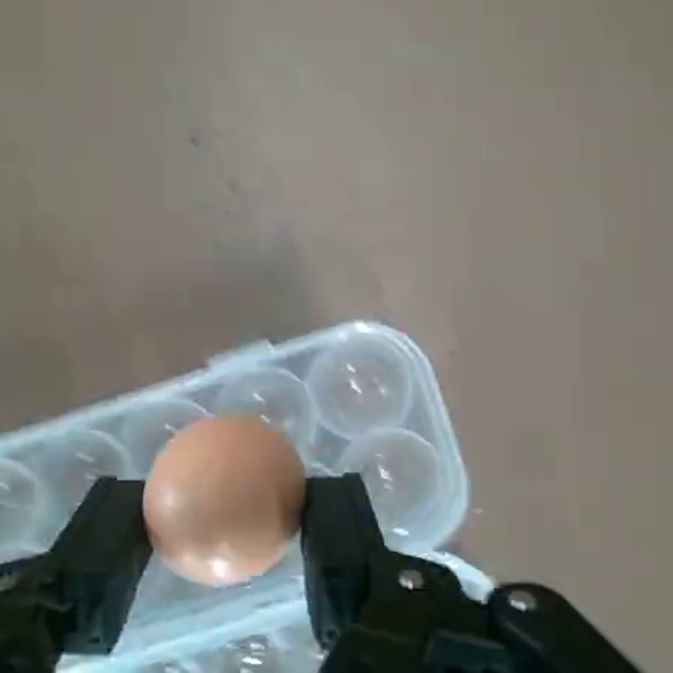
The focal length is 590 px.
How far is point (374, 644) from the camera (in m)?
0.08
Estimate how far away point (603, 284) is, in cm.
29.6
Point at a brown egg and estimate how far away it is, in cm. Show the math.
Pixel: (224, 489)
Opposite edges: (212, 585), (233, 418)
Apparent size = √((233 − 212)² + (585 − 418)²) = 168 px
Actual size ≈ 3.6 cm
Distance = focal length × actual size ÷ apparent size = 590 × 3.6 ÷ 168 = 12.6 cm
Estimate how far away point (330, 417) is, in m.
0.28
